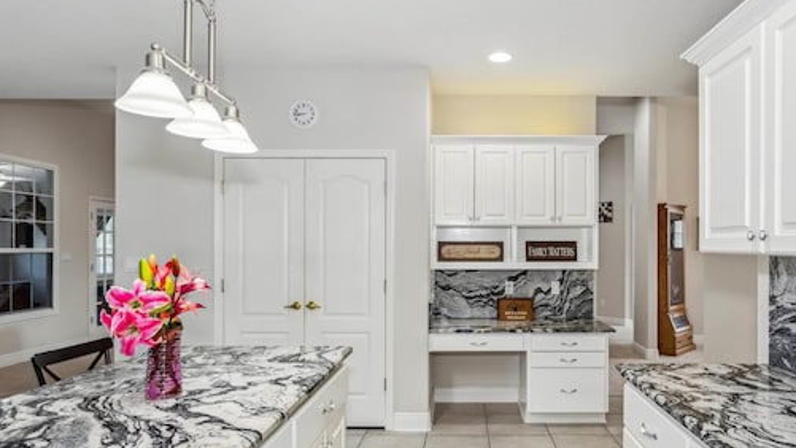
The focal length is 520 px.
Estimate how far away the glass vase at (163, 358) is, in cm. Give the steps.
Opposite edges: (164, 332), (163, 398)
Real size ~ 21.4 cm
Apparent size = sqrt((164 - 163)**2 + (398 - 332)**2) = 66 px
Distance from the camera = focal length * real size / apparent size = 520 * 21.4 / 66 = 168.6 cm
